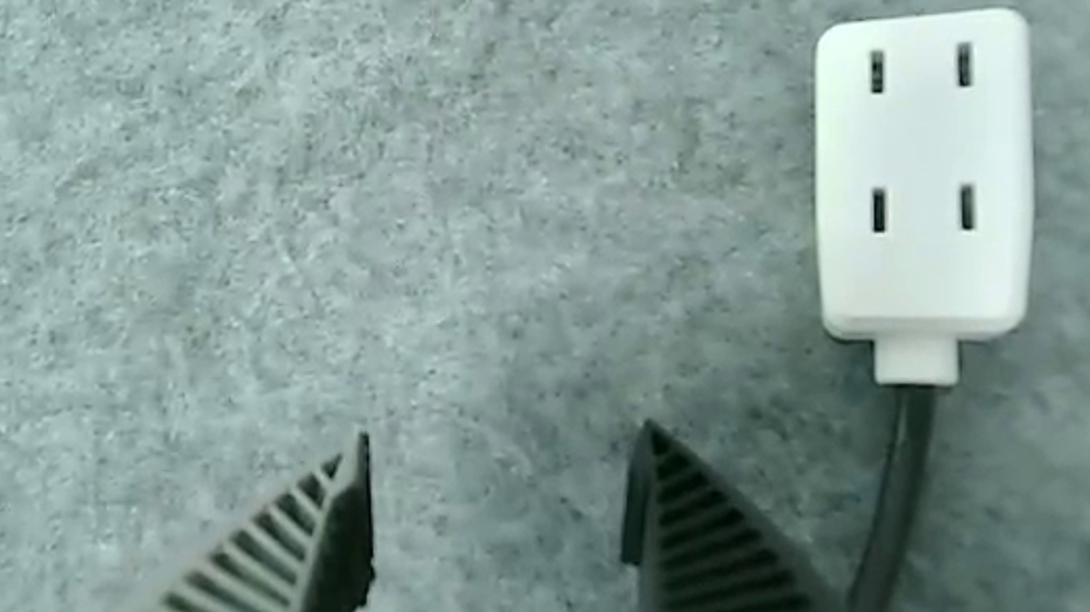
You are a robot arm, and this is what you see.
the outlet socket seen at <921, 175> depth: 142 mm
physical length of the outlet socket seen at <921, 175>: 55 mm
